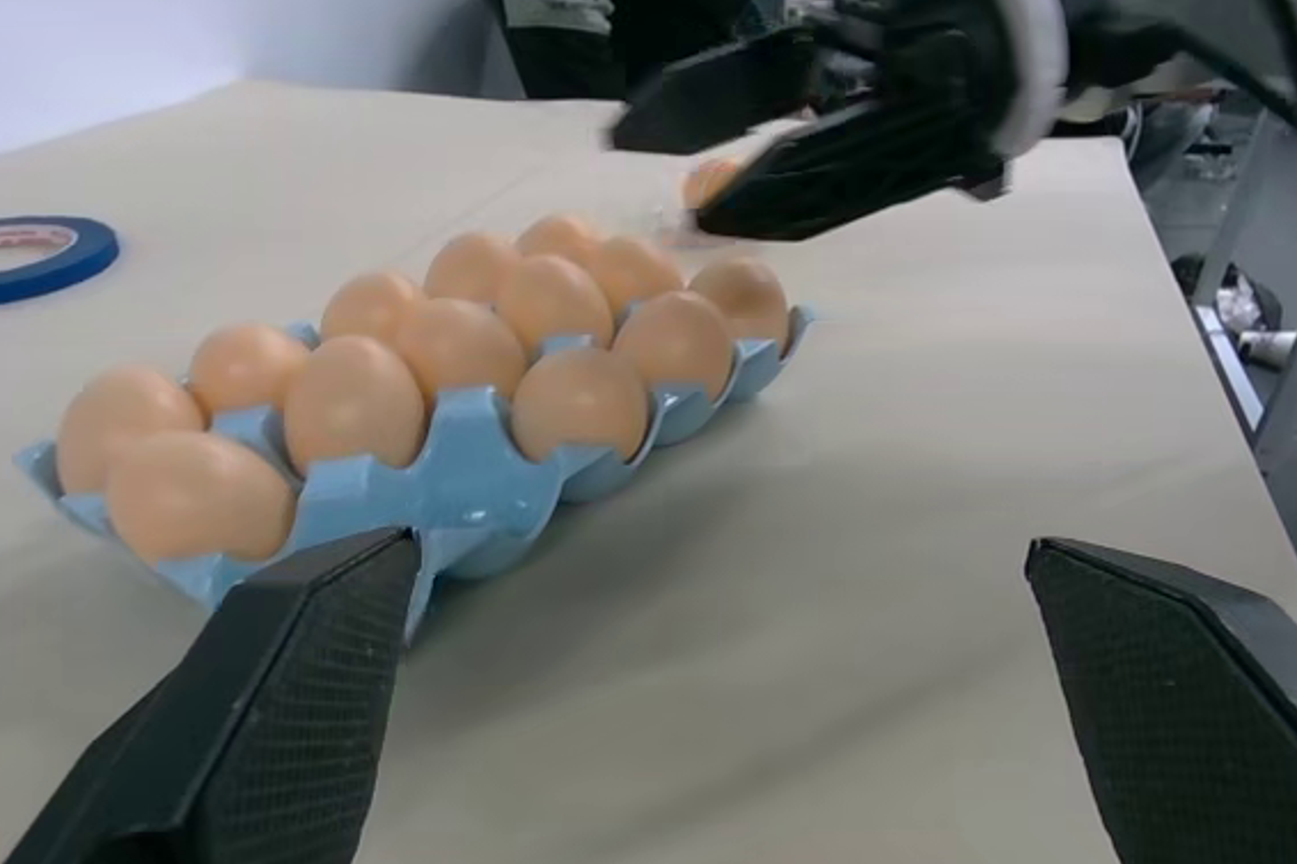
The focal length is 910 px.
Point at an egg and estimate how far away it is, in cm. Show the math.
Position in the image: (129, 404)
Opposite edges: (55, 459), (179, 385)
Span in the image = √((179 − 55)² + (459 − 385)²) = 144 px
True span ≈ 3.7 cm
Distance = focal length × true span ÷ span in the image = 910 × 3.7 ÷ 144 = 23.4 cm
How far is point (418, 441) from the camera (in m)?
0.253
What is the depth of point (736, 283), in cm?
33.0
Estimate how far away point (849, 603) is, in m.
0.248
